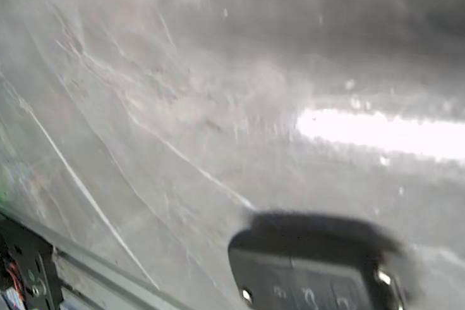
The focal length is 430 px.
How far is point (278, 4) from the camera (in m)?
0.145
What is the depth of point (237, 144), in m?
0.177
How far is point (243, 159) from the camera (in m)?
0.177
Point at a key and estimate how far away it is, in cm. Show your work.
Pixel: (317, 285)
Edges: (227, 250), (413, 293)
Size in pixels = sqrt((413 - 227)**2 + (293 - 250)**2) = 191 px
Actual size ~ 6.8 cm
Distance = focal length * actual size / size in pixels = 430 * 6.8 / 191 = 15.3 cm
